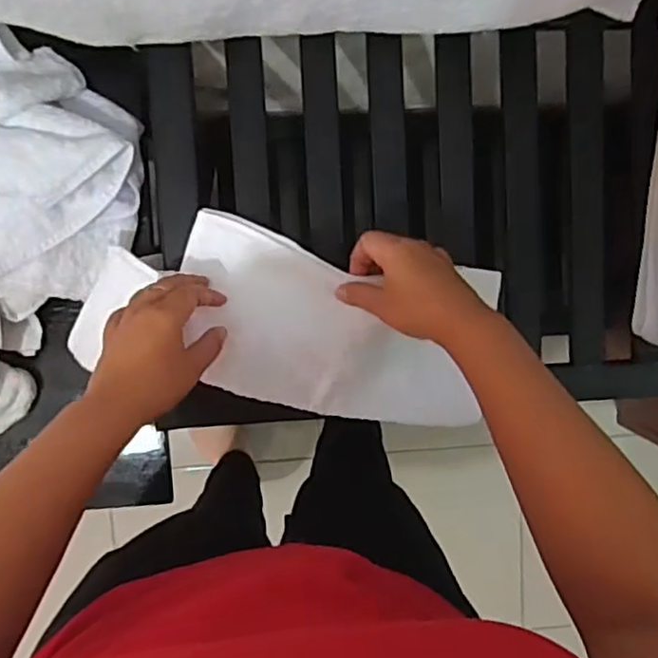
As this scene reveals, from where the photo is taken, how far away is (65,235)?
0.615 metres

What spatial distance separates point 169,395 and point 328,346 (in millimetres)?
154

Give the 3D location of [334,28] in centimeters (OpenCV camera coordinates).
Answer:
(0.7, -25.0, 55.3)

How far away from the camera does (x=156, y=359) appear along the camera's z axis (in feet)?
1.578

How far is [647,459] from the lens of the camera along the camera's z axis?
52.66 inches

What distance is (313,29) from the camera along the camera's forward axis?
553 mm

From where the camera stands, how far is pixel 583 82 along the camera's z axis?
62.6cm

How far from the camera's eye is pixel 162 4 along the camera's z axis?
48.9 centimetres

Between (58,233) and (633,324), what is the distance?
551 mm

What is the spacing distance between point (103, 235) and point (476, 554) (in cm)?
48.8

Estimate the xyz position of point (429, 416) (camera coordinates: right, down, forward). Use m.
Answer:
(0.092, 0.079, 0.585)

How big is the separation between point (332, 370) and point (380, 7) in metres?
0.301

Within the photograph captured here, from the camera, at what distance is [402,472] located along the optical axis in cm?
101.2

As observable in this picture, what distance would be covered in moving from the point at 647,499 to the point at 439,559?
0.302 meters

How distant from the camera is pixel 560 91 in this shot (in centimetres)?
62.5

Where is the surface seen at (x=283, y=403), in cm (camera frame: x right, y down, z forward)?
(-4.0, 6.9, 60.6)

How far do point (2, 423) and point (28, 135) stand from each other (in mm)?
274

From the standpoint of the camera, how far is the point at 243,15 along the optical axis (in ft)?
1.723
